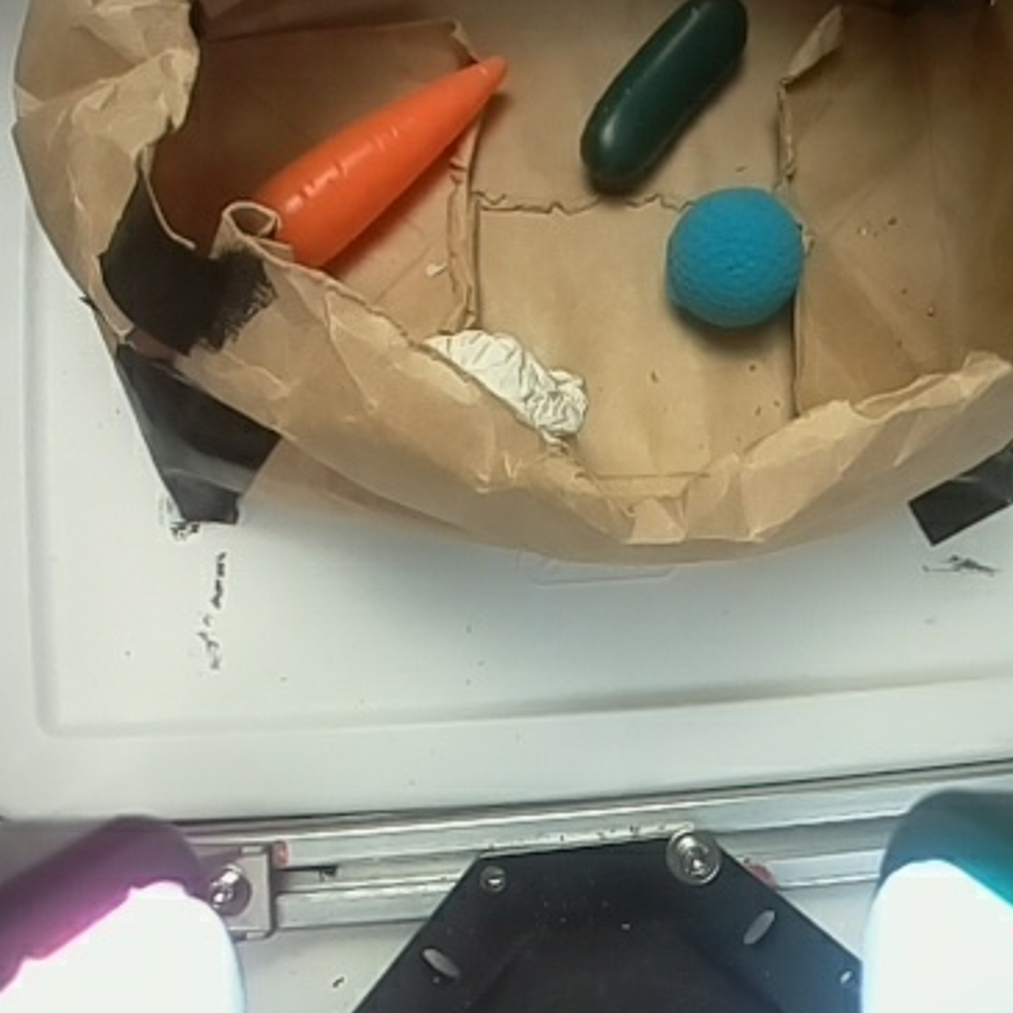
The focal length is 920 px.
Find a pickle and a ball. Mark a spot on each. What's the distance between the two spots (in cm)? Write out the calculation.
Pickle: at (667, 87), depth ≈ 28.0 cm
Ball: at (739, 262), depth ≈ 26.6 cm
Difference in the image plane ≈ 6.2 cm
Depth difference = 28.0 - 26.6 = 1.4 cm
Total distance = √(difference in the image plane² + depth difference²) = √(6.2² + 1.4²) = 6.4 cm
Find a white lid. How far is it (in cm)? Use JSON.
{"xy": [584, 659], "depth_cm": 28.4}
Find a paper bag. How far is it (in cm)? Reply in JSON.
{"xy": [498, 445], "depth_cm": 16.6}
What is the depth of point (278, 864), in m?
0.277
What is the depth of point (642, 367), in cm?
28.8
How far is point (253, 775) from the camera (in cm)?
28.0
